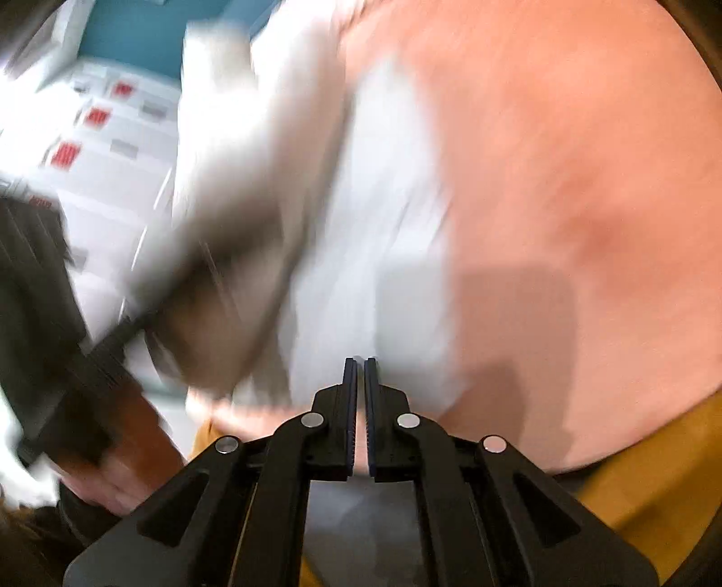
The camera sees the point at (489, 136) at a depth of 125 mm.
The distance between the lens and the point at (529, 424) is 102 mm.
As far as I can tell, the point at (431, 281) is 126 mm from the camera.
